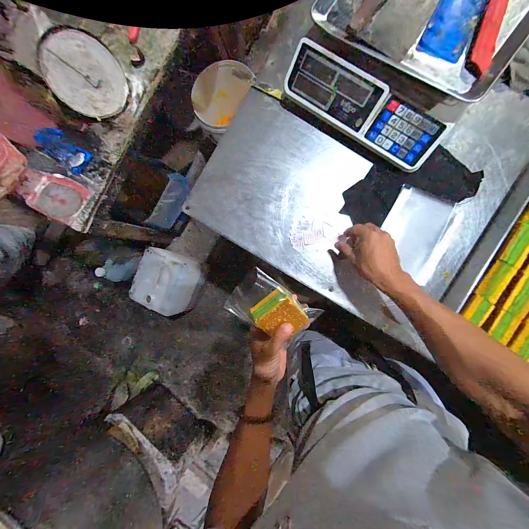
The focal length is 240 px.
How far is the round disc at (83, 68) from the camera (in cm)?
62.8
